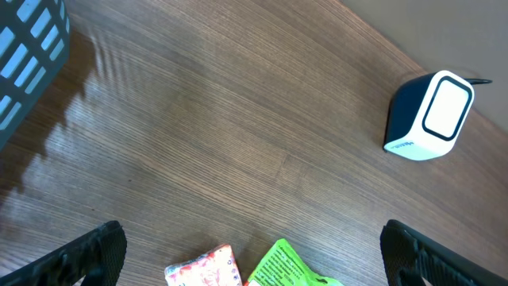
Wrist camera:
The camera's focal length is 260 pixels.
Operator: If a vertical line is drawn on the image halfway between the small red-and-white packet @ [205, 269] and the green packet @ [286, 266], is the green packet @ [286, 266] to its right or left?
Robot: Right.
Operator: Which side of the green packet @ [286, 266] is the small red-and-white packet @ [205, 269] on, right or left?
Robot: Left.
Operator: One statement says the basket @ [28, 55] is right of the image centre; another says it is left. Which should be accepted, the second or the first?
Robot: The second.
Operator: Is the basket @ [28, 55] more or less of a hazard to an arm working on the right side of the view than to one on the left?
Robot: Less.
